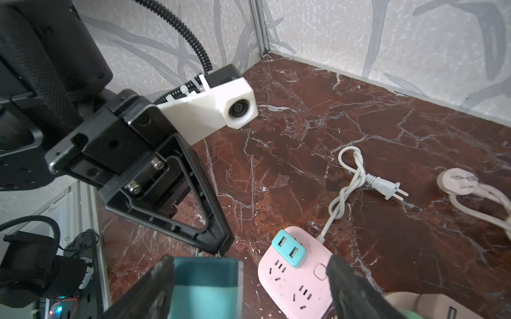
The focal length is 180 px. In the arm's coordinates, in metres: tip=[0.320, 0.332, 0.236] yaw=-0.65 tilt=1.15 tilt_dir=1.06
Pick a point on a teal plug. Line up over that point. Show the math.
Teal plug: pixel (204, 287)
Where the gripper would land: (287, 291)
Offset right in the picture: about -0.023 m
Offset up in the picture: about -0.009 m, after correcting for the viewing angle (in raw pixels, the point is above the landing spot)
Picture right, in the arm's axes = (cos(yaw), sin(yaw)) = (cos(-0.65), sin(-0.65)) = (0.796, -0.605)
Picture up, in the arm's axes = (-sin(yaw), cos(yaw)) = (0.605, 0.796)
Move = offset right * picture right + offset up * picture up = -0.023 * (0.796, -0.605) + (-0.009) * (0.605, 0.796) = (-0.024, 0.007) m
Goal = tip + move = (0.320, 0.332) + (-0.024, 0.007) = (0.296, 0.339) m
Distance to move = sqrt((-0.024)^2 + 0.007^2) = 0.025 m
Lined up before the move (within 0.02 m)? 0.025 >= 0.02, so no
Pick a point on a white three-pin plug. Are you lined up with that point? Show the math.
White three-pin plug: pixel (456, 179)
Where the gripper would land: (287, 291)
Offset right in the picture: about 0.257 m
Offset up in the picture: about 0.119 m
Picture right, in the arm's axes = (cos(yaw), sin(yaw)) = (cos(-0.65), sin(-0.65)) = (0.796, -0.605)
Picture up, in the arm's axes = (-sin(yaw), cos(yaw)) = (0.605, 0.796)
Move = offset right * picture right + offset up * picture up = 0.257 * (0.796, -0.605) + 0.119 * (0.605, 0.796) = (0.277, -0.061) m
Goal = tip + move = (0.320, 0.332) + (0.277, -0.061) = (0.597, 0.271) m
Distance to move = sqrt(0.277^2 + (-0.061)^2) = 0.284 m
Lined up (within 0.02 m)? 0.284 >= 0.02, so no
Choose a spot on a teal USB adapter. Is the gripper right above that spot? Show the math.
Teal USB adapter: pixel (289, 251)
Where the gripper would land: (287, 291)
Offset right in the picture: about 0.011 m
Offset up in the picture: about 0.036 m
Picture right, in the arm's axes = (cos(yaw), sin(yaw)) = (cos(-0.65), sin(-0.65)) = (0.796, -0.605)
Picture up, in the arm's axes = (-sin(yaw), cos(yaw)) = (0.605, 0.796)
Move = offset right * picture right + offset up * picture up = 0.011 * (0.796, -0.605) + 0.036 * (0.605, 0.796) = (0.031, 0.022) m
Goal = tip + move = (0.320, 0.332) + (0.031, 0.022) = (0.351, 0.354) m
Distance to move = sqrt(0.031^2 + 0.022^2) = 0.038 m
Lined up (within 0.02 m)? 0.038 >= 0.02, so no
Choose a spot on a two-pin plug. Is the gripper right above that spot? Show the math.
Two-pin plug: pixel (384, 187)
Where the gripper would land: (287, 291)
Offset right in the picture: about 0.168 m
Offset up in the picture: about 0.124 m
Picture right, in the arm's axes = (cos(yaw), sin(yaw)) = (cos(-0.65), sin(-0.65)) = (0.796, -0.605)
Picture up, in the arm's axes = (-sin(yaw), cos(yaw)) = (0.605, 0.796)
Move = offset right * picture right + offset up * picture up = 0.168 * (0.796, -0.605) + 0.124 * (0.605, 0.796) = (0.209, -0.003) m
Goal = tip + move = (0.320, 0.332) + (0.209, -0.003) = (0.529, 0.329) m
Distance to move = sqrt(0.209^2 + (-0.003)^2) = 0.209 m
Lined up (within 0.02 m)? 0.209 >= 0.02, so no
